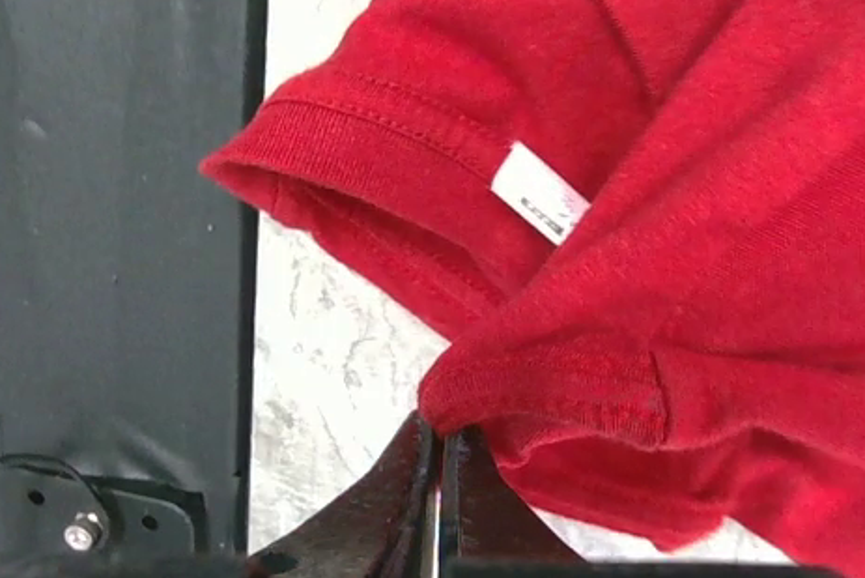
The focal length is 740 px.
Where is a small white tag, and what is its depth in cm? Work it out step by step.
Pixel: (525, 180)
Endpoints: (520, 215), (555, 172)
Size in pixels = sqrt((555 - 520)^2 + (215 - 172)^2) = 55 px
Physical size ≈ 1.2 cm
Distance = focal length * physical size / size in pixels = 740 * 1.2 / 55 = 16.1 cm
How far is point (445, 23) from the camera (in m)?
0.154
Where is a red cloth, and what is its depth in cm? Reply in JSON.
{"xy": [783, 333], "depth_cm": 15.8}
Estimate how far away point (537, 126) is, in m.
0.162
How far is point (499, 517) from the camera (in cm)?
9.0
